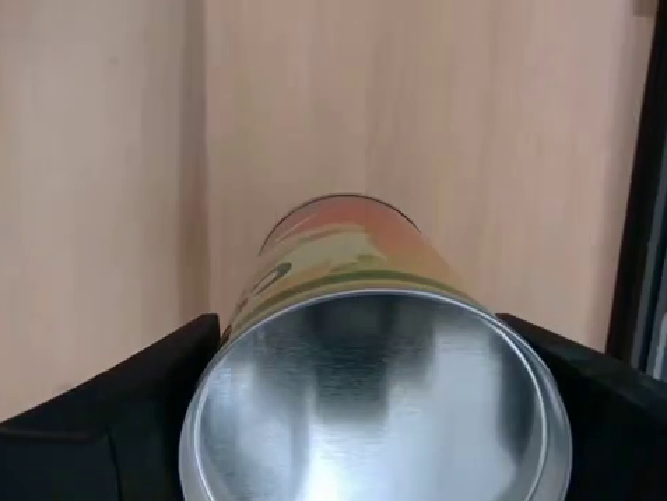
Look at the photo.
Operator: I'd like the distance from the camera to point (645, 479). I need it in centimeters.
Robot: 7cm.
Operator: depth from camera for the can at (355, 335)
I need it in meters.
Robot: 0.08m.
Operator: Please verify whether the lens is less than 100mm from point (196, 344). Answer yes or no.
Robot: Yes.
